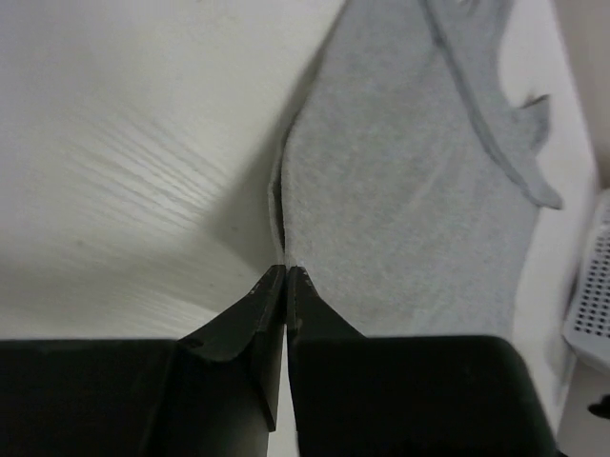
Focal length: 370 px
camera depth of point (27, 290) (metres) = 0.13
camera depth of point (416, 169) (metres) = 0.27
camera depth of point (278, 277) (metres) = 0.13
camera depth of point (29, 282) (metres) = 0.13
camera depth of point (572, 148) (metres) = 0.51
camera depth of point (186, 240) (metres) = 0.17
distance between point (223, 70) and point (416, 169) (metres) = 0.16
